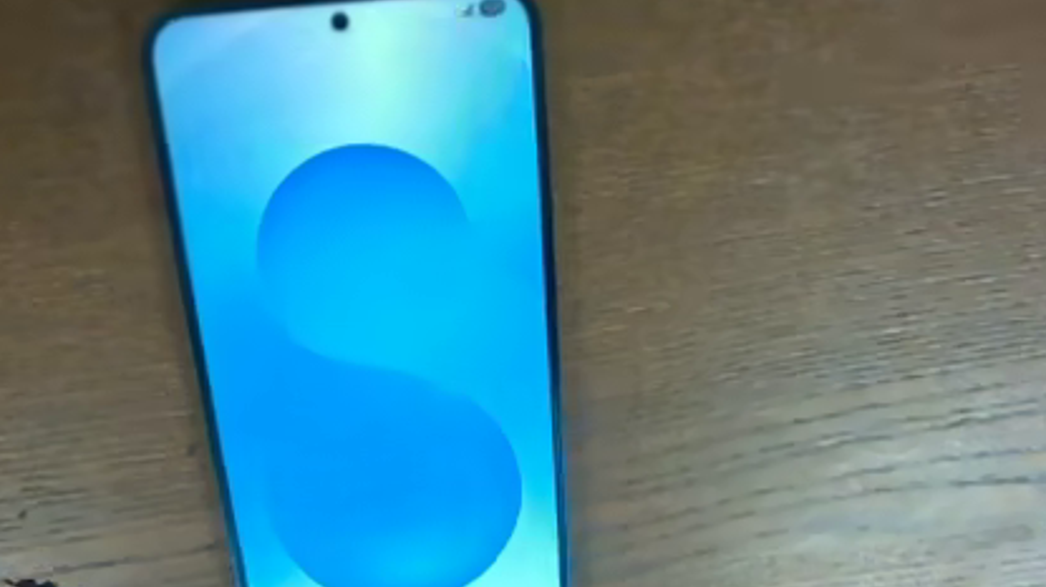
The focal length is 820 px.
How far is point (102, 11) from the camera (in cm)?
15.9
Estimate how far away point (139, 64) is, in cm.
16.3
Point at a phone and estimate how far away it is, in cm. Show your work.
Position in the image: (351, 107)
Edges: (196, 366), (553, 331)
Span in pixels = sqrt((553 - 196)^2 + (366 - 331)^2) = 359 px
Real span ≈ 7.5 cm
Depth = focal length * real span / span in pixels = 820 * 7.5 / 359 = 17.1 cm
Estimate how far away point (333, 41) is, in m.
0.155
